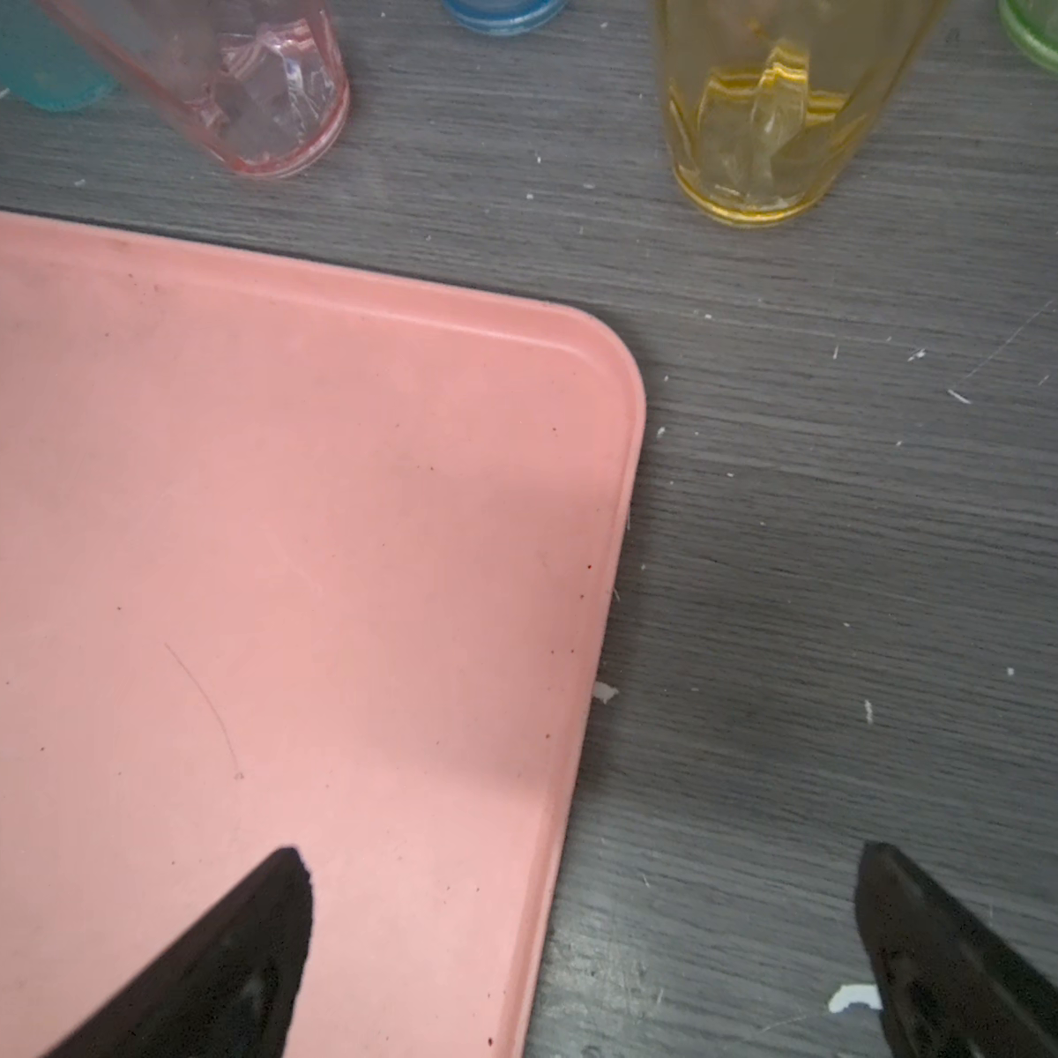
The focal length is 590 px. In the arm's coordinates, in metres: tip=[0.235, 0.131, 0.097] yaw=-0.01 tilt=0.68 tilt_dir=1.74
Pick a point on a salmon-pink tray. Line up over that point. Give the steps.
Salmon-pink tray: at (201, 519)
Where the gripper would land: (624, 773)
Offset right in the picture: about -0.144 m
Offset up in the picture: about 0.076 m
Picture right, in the arm's axes = (cos(yaw), sin(yaw)) = (cos(-0.01), sin(-0.01)) = (1.000, -0.010)
Picture up, in the arm's axes = (-sin(yaw), cos(yaw)) = (0.010, 1.000)
Move = offset right * picture right + offset up * picture up = -0.144 * (1.000, -0.010) + 0.076 * (0.010, 1.000) = (-0.143, 0.077) m
Target = tip + move = (0.235, 0.131) + (-0.143, 0.077) = (0.092, 0.208) m
Distance to move = sqrt((-0.143)^2 + 0.077^2) = 0.162 m
Lined up to begin with (within 0.02 m)? 0.162 >= 0.02, so no
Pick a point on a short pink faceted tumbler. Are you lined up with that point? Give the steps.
Short pink faceted tumbler: at (236, 68)
Where the gripper would land: (624, 773)
Offset right in the picture: about -0.115 m
Offset up in the picture: about 0.202 m
Picture right, in the arm's axes = (cos(yaw), sin(yaw)) = (cos(-0.01), sin(-0.01)) = (1.000, -0.010)
Picture up, in the arm's axes = (-sin(yaw), cos(yaw)) = (0.010, 1.000)
Move = offset right * picture right + offset up * picture up = -0.115 * (1.000, -0.010) + 0.202 * (0.010, 1.000) = (-0.113, 0.203) m
Target = tip + move = (0.235, 0.131) + (-0.113, 0.203) = (0.122, 0.334) m
Distance to move = sqrt((-0.113)^2 + 0.203^2) = 0.232 m
Lined up (within 0.02 m)? 0.232 >= 0.02, so no
